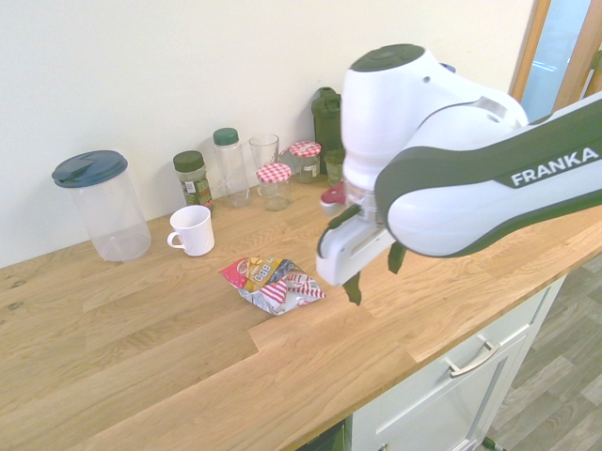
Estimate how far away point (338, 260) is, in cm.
42.6
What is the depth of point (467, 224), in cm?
25.9
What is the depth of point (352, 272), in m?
0.462
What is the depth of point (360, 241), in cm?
44.5
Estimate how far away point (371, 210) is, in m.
0.413
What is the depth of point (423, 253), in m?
0.297
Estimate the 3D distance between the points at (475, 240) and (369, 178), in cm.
14.4
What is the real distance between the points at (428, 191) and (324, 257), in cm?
18.9
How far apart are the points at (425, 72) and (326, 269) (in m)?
0.229
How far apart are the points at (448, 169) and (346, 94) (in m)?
0.138
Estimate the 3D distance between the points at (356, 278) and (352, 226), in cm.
9.6
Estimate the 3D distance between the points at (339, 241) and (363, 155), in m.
0.100
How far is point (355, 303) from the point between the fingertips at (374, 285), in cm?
5.0
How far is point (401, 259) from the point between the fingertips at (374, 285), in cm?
5.6
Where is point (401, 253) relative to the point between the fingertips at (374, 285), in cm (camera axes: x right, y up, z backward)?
3.4, 5.1, 2.2
